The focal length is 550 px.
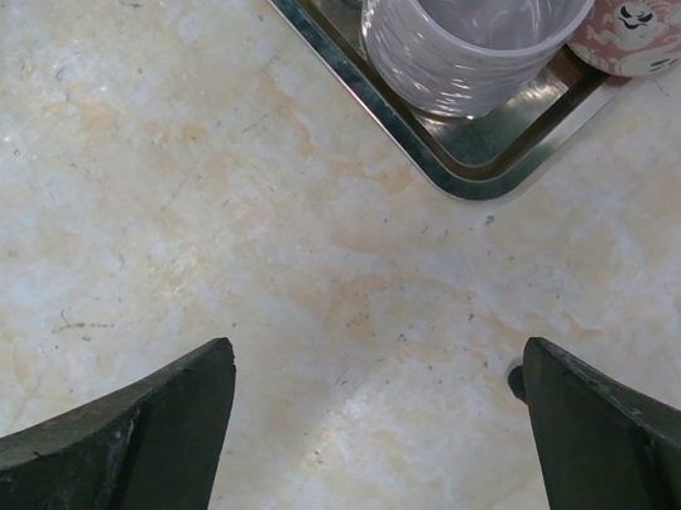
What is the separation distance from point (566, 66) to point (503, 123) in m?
0.049

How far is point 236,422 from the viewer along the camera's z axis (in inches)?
12.19

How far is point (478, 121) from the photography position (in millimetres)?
303

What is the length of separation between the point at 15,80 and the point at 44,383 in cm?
16.0

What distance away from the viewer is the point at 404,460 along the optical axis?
0.312 m

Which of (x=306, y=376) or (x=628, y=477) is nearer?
(x=628, y=477)

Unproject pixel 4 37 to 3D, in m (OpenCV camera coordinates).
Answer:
(-0.172, -0.112, 0.301)

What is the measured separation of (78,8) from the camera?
0.988ft

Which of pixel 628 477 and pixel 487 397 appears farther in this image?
pixel 487 397

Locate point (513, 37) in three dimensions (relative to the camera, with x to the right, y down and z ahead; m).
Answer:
(0.095, -0.119, 0.294)

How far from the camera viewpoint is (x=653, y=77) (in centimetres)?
30.5

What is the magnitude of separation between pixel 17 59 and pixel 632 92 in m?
0.337

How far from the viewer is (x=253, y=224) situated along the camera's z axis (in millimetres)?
306

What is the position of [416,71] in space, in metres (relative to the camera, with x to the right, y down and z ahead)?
(0.036, -0.087, 0.259)

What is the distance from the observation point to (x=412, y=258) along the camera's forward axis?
12.11 inches

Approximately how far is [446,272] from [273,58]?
5.93 inches

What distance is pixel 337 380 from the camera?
310 mm

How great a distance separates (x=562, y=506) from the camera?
11.2cm

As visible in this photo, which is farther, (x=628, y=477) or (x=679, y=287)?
(x=679, y=287)

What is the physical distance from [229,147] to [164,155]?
0.034 meters

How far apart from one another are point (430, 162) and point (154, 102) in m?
0.151
